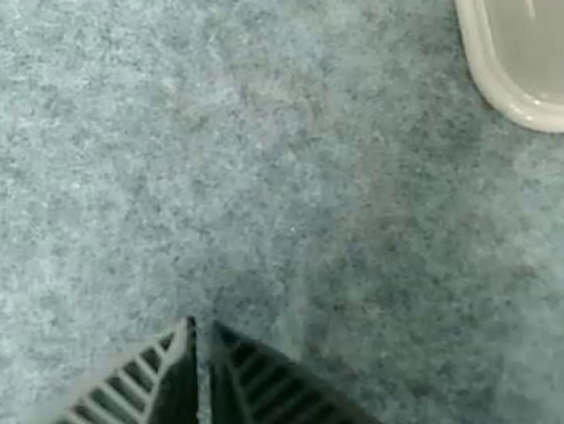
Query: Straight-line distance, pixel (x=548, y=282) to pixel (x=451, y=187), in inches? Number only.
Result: 1.1
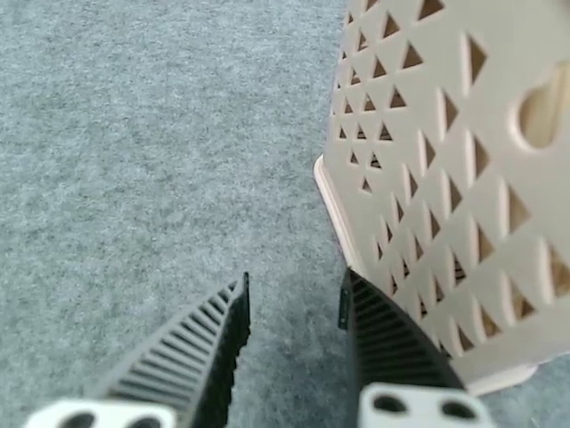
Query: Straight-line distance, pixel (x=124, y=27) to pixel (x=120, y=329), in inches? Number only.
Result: 7.2
